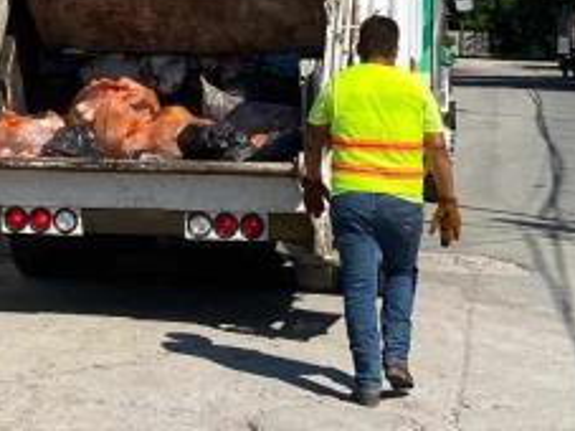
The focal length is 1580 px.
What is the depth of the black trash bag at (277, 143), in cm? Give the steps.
Edges: (249, 155), (302, 148)
Real span ≈ 29.3 cm
Apparent span = √((302 - 249)² + (155 - 148)²) = 53 px
Distance = focal length · real span / apparent span = 1580 · 29.3 / 53 = 873.5 cm
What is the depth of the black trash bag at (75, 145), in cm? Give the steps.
Edges: (42, 151), (101, 154)
Real span ≈ 33.6 cm
Apparent span = √((101 - 42)² + (154 - 151)²) = 59 px
Distance = focal length · real span / apparent span = 1580 · 33.6 / 59 = 899.8 cm
